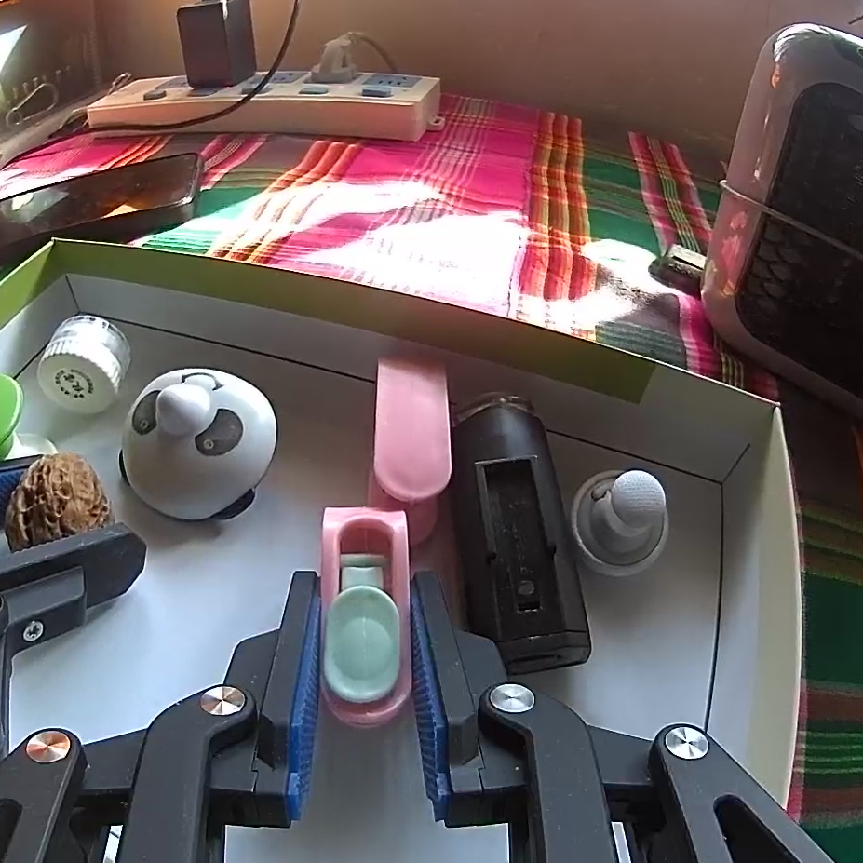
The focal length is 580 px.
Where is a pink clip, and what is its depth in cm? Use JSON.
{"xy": [411, 407], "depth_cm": 13.7}
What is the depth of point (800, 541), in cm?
13.5
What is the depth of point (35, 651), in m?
0.121
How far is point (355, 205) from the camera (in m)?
0.250
